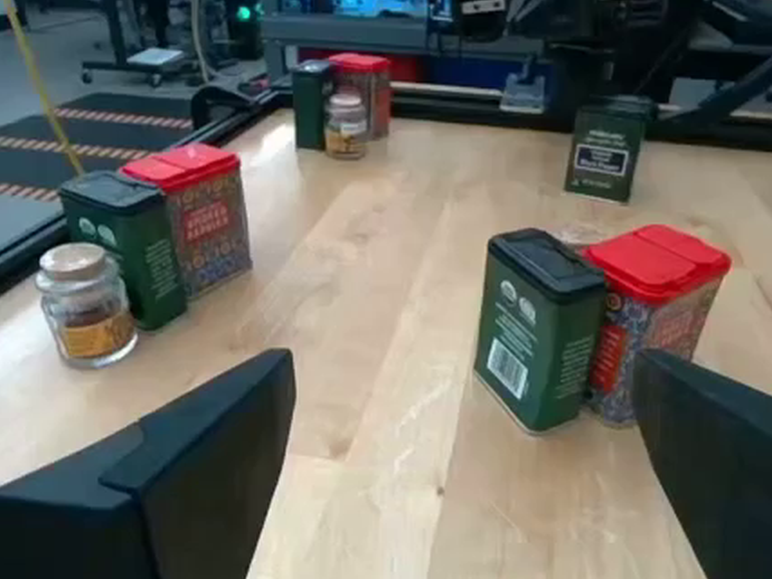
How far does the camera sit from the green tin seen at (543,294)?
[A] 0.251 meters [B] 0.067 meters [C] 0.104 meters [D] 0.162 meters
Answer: A
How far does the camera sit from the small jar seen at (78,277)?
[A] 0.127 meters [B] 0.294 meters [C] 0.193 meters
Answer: B
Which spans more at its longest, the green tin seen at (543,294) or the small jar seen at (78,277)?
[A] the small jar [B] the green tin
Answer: B
